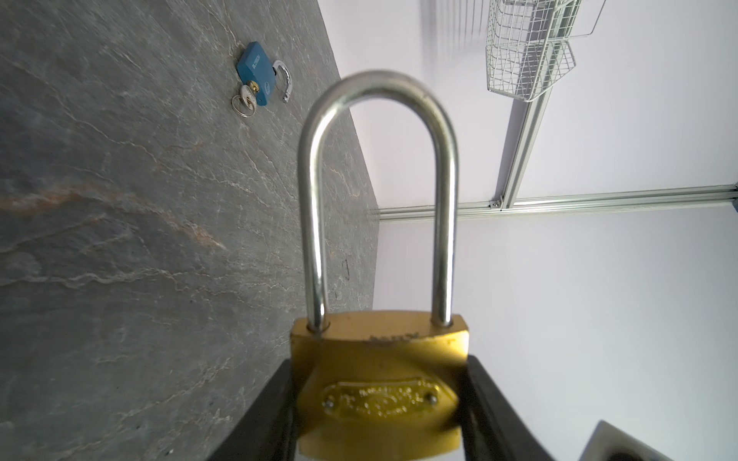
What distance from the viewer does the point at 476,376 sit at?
73mm

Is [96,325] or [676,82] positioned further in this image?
[676,82]

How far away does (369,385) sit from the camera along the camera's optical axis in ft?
0.230

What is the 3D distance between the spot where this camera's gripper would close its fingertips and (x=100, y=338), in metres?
0.136

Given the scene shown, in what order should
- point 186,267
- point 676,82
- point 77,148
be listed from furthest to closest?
point 676,82 > point 186,267 > point 77,148

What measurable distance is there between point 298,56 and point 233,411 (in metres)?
0.370

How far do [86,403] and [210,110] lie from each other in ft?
0.581

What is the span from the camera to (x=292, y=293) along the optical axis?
29.6 cm

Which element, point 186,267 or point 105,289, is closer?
point 105,289

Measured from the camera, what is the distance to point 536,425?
0.542 metres

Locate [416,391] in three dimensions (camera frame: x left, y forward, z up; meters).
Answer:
(-0.012, 0.072, -0.042)

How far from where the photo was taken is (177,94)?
0.560ft

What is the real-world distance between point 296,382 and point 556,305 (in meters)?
0.760

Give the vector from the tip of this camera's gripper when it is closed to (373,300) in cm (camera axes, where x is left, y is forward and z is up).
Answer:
(-0.2, 62.9, -14.0)

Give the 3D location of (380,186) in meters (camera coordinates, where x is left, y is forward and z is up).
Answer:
(-0.022, 0.781, 0.115)

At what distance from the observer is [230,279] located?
0.207 meters

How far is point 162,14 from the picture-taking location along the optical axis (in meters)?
0.163

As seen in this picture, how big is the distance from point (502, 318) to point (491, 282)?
0.298 feet

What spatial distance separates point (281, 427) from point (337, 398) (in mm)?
18

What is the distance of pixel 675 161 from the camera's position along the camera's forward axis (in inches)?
25.03

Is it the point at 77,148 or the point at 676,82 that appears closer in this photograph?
the point at 77,148

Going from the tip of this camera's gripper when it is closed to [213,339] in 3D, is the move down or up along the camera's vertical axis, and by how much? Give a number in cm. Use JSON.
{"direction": "down", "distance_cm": 2.5}

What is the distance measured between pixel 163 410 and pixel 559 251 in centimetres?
84.5

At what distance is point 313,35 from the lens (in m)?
0.383

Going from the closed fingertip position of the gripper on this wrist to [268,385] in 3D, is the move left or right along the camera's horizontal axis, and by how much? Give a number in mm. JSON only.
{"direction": "left", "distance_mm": 32}

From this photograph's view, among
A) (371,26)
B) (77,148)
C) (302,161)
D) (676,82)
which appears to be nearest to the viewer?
(302,161)

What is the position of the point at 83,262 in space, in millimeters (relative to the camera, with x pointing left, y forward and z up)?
(136, 121, -15)
